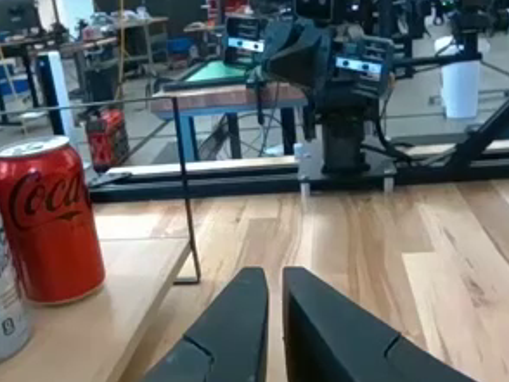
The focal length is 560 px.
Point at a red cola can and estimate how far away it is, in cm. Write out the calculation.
Location: (42, 194)
Edges: (30, 140), (65, 301)
Size in pixels = sqrt((65 - 30)^2 + (301 - 140)^2) = 165 px
Real size ≈ 12.6 cm
Depth = focal length * real size / size in pixels = 560 * 12.6 / 165 = 42.8 cm
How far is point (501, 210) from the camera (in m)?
0.620
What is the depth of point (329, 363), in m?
0.073
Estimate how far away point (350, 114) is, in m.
0.723
